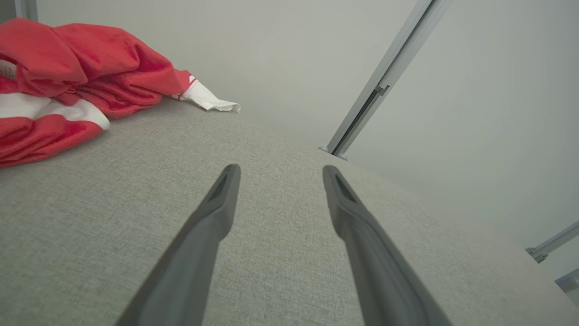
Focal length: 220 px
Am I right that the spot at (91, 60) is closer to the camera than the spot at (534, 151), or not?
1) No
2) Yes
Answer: 2) Yes
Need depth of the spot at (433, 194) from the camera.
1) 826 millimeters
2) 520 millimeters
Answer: 1) 826 millimeters
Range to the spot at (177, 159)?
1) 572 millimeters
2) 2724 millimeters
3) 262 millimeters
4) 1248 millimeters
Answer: 3) 262 millimeters
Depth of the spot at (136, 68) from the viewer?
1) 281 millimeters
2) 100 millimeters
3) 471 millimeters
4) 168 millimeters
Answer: 1) 281 millimeters
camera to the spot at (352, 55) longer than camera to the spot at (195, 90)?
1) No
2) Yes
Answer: 2) Yes
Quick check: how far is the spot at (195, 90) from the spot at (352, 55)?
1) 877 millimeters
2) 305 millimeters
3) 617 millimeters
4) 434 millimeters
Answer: 4) 434 millimeters
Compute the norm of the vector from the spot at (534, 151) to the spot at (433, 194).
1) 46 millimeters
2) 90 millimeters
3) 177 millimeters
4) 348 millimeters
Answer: 4) 348 millimeters
